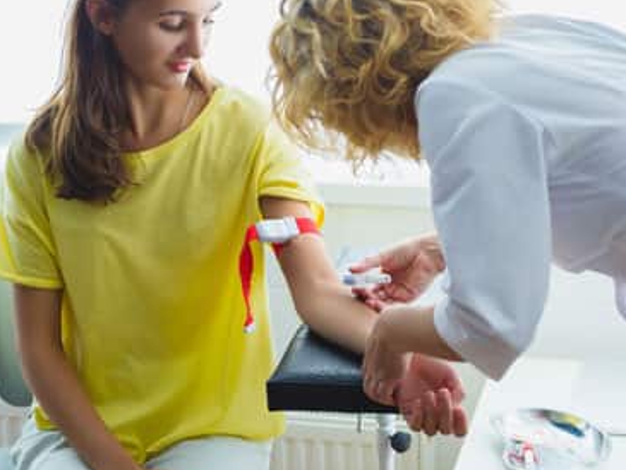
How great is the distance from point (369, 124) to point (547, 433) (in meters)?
0.76

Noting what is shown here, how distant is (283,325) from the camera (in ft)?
7.51

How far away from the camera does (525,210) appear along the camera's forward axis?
107 centimetres

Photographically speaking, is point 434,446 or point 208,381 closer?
point 208,381

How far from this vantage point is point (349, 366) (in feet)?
4.43

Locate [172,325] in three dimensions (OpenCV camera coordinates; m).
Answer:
(-0.19, 0.12, 1.69)

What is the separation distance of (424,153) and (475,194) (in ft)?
0.33

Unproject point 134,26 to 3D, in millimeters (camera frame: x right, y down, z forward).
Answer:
(-232, -272, 1583)

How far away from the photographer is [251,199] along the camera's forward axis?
1670 millimetres

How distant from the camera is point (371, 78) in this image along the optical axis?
3.83 ft

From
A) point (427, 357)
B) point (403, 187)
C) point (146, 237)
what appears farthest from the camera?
point (403, 187)

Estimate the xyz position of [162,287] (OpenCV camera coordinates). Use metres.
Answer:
(-0.21, 0.07, 1.67)

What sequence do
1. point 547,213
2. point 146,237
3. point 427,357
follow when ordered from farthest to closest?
point 146,237
point 427,357
point 547,213

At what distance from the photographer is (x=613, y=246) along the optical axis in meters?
1.19

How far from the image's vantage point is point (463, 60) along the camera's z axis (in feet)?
3.72

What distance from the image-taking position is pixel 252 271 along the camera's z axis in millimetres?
1677

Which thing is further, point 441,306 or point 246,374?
point 246,374

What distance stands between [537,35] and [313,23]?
9.0 inches

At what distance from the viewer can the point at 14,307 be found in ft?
5.66

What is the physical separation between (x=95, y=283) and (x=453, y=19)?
2.32ft

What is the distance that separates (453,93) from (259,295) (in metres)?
0.71

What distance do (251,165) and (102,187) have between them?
20 cm
